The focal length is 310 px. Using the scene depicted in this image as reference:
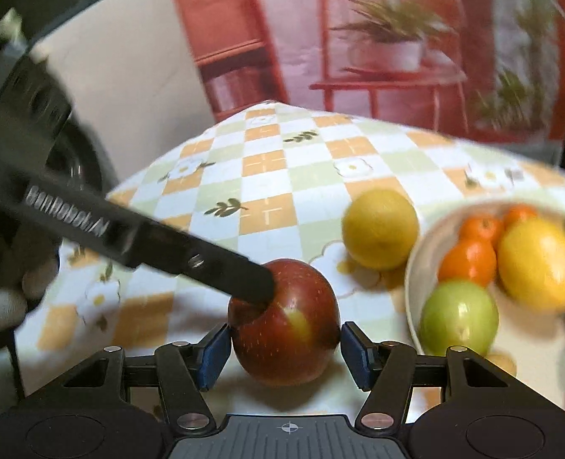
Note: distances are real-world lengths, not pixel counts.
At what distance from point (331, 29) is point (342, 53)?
7.4cm

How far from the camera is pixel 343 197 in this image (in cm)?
30.0

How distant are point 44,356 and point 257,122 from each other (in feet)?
1.529

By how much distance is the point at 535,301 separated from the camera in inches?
5.30

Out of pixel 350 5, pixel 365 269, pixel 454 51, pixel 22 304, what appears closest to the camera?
pixel 22 304

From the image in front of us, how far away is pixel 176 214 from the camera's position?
13.45 inches

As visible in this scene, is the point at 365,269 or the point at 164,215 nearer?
the point at 365,269

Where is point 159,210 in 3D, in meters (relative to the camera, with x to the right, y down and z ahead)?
(-0.149, -0.025, 0.359)

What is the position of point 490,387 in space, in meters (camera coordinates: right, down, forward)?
(0.051, 0.037, 0.057)

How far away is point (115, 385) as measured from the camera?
0.202 feet

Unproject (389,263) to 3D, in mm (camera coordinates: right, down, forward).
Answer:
(70, 22, 197)

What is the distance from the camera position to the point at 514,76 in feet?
2.242

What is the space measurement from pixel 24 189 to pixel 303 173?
0.294 meters

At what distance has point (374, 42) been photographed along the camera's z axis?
68.7 centimetres

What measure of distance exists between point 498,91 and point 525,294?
914 millimetres

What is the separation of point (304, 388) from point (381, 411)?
0.399 feet

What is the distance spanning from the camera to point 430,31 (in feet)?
2.123

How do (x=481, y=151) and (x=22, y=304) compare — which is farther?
(x=481, y=151)

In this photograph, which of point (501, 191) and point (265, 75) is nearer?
point (501, 191)

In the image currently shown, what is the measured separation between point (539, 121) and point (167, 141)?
1393 mm

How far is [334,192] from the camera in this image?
0.308 metres

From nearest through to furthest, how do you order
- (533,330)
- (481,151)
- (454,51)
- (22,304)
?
1. (22,304)
2. (533,330)
3. (481,151)
4. (454,51)

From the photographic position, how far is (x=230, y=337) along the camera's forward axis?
12.8 centimetres
